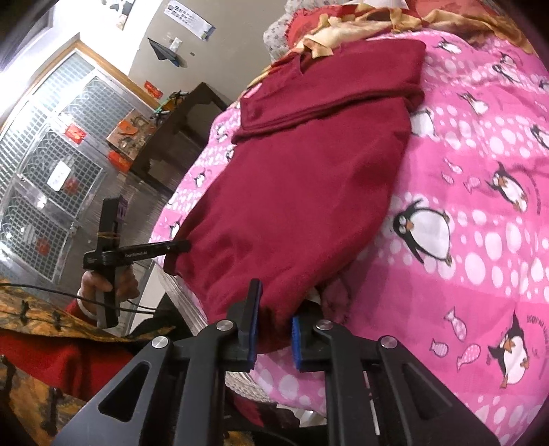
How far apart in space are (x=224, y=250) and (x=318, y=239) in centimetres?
14.8

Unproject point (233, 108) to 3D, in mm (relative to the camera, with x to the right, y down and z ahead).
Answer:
(-131, -386, 579)

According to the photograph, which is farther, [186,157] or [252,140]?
[186,157]

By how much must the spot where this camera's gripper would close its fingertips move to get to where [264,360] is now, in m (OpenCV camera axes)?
(-0.010, 0.064, 0.012)

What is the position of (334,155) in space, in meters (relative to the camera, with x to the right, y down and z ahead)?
(0.065, -0.083, 0.217)

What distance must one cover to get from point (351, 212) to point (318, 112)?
0.208m

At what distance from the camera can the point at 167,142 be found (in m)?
1.497

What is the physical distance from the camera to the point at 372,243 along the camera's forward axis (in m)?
0.148

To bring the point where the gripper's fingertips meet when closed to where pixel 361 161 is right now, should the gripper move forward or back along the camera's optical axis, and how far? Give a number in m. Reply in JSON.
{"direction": "forward", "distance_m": 0.035}

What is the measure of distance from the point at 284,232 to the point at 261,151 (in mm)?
195

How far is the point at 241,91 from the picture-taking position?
1.578 m

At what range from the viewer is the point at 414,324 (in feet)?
0.336

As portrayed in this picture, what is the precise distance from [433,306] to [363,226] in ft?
0.238

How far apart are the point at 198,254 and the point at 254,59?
1.618m

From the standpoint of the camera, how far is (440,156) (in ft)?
0.480

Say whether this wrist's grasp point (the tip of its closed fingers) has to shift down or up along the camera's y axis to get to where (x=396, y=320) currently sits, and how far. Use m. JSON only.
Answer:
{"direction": "down", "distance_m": 0.021}

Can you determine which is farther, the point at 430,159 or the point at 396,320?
the point at 430,159

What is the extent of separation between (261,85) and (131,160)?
1913 mm

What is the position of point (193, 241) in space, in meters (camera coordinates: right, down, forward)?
(-0.136, 0.018, 0.335)

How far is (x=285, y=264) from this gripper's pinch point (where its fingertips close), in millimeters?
58

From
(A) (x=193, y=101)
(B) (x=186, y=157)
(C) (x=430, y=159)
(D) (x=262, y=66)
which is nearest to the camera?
(C) (x=430, y=159)

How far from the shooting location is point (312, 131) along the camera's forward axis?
272mm

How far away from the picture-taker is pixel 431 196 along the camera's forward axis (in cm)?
13.5

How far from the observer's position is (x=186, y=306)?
0.292 metres

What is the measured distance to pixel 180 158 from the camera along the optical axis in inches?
92.41

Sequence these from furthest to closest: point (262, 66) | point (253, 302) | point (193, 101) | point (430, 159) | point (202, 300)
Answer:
point (193, 101) > point (262, 66) > point (202, 300) > point (430, 159) > point (253, 302)

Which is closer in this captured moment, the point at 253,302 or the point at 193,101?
the point at 253,302
